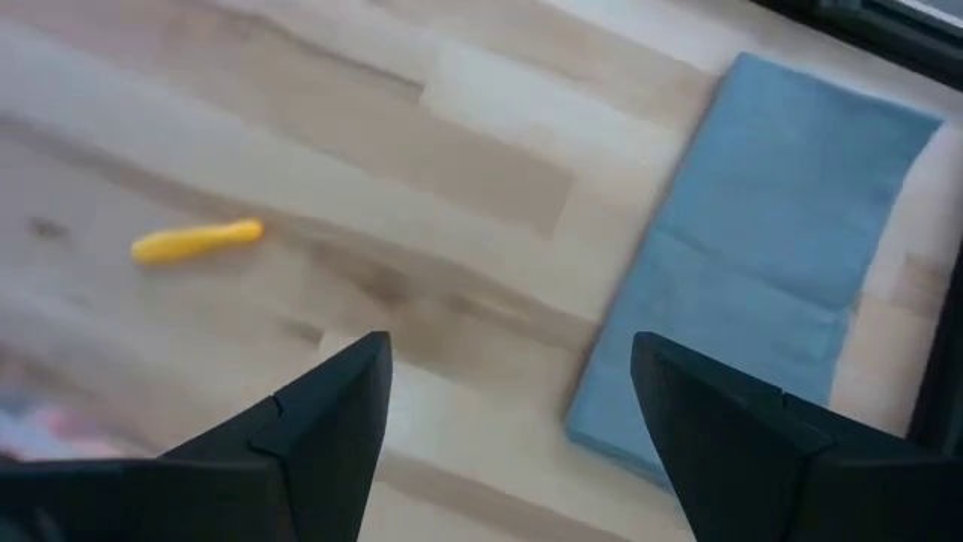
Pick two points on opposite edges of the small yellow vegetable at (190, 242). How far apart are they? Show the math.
Physical span ≈ 6.6 cm
Edge pixels: (131, 251), (262, 233)
Span in pixels = √((262 - 131)² + (251 - 233)²) = 132 px
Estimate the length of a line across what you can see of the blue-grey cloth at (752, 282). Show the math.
Physical span ≈ 12.0 cm
Edge pixels: (646, 239), (848, 321)
Span in pixels = √((848 - 646)² + (321 - 239)²) = 218 px
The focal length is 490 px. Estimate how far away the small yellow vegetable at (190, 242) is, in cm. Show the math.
Distance from the camera = focal length · physical span / span in pixels = 490 · 6.6 / 132 = 24.5 cm
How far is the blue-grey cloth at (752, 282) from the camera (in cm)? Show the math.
Distance from the camera = focal length · physical span / span in pixels = 490 · 12.0 / 218 = 27.0 cm
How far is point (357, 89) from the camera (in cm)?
27.3
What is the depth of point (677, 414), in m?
0.089
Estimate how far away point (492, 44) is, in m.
0.280
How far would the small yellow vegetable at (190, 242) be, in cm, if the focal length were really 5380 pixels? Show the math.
Distance from the camera = focal length · physical span / span in pixels = 5380 · 6.6 / 132 = 269.0 cm
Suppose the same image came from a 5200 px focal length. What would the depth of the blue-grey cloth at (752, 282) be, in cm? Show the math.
Distance from the camera = focal length · physical span / span in pixels = 5200 · 12.0 / 218 = 286.2 cm
